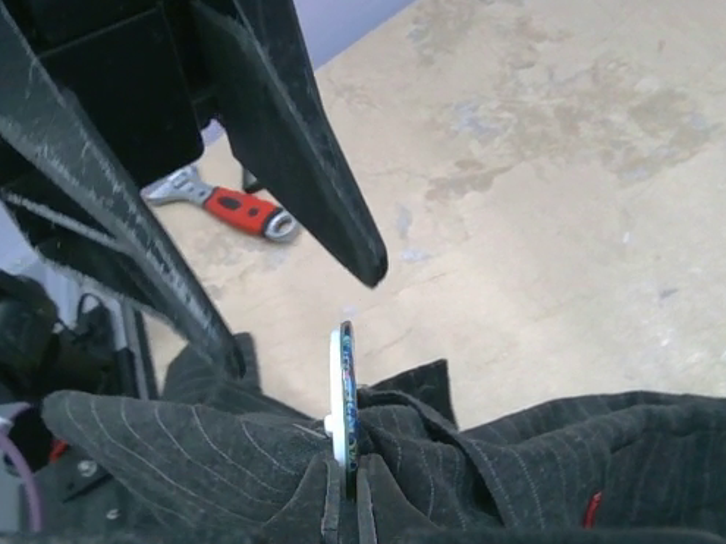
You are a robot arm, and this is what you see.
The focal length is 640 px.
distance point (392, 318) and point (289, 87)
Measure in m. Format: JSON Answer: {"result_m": 0.345}
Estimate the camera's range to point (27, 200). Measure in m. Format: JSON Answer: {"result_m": 0.161}
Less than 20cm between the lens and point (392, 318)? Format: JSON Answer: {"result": false}
